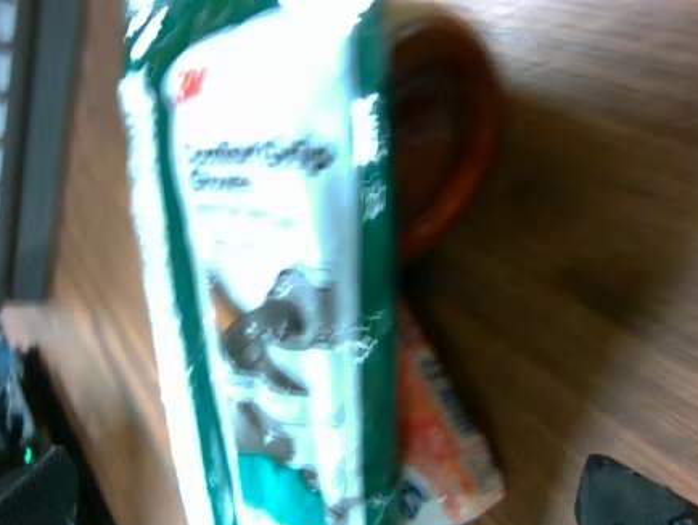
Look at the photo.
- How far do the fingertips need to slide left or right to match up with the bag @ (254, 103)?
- 16 mm left
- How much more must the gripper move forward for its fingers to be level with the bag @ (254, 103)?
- 47 mm
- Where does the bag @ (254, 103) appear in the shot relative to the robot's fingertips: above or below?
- above
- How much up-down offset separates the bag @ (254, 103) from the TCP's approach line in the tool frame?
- 61 mm up
